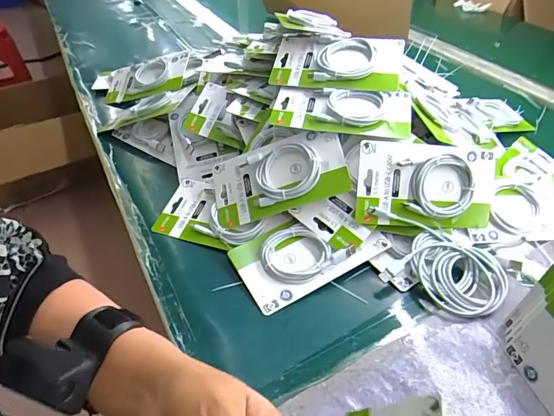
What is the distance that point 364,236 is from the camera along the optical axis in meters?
0.486

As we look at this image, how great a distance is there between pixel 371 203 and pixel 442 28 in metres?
1.127

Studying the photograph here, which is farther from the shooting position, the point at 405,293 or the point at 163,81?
the point at 163,81

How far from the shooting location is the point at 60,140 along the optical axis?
5.467 ft

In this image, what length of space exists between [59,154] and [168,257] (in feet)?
4.791

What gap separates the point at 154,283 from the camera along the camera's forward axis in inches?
18.63

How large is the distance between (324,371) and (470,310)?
0.177m

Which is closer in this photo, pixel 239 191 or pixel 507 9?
pixel 239 191

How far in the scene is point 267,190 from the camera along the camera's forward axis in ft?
1.661

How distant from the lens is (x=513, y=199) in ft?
1.790

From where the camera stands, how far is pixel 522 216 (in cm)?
53.1

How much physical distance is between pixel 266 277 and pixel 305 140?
183 mm

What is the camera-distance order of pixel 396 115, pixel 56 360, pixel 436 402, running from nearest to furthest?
1. pixel 436 402
2. pixel 56 360
3. pixel 396 115

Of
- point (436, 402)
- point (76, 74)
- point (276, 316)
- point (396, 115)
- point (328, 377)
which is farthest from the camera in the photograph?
point (76, 74)

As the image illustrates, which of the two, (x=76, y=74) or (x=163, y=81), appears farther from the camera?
(x=76, y=74)

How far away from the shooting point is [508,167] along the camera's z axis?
0.603 meters

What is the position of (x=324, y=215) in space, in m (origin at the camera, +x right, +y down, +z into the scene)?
(0.060, 0.009, 0.505)

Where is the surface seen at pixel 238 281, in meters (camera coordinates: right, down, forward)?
(-0.045, 0.086, 0.472)

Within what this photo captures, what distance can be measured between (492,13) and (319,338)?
1.316m

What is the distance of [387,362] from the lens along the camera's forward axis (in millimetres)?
397

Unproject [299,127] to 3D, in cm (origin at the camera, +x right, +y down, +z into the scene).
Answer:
(2.9, -10.5, 52.3)

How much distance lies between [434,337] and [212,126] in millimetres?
425

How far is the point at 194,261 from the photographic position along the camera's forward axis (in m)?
0.500
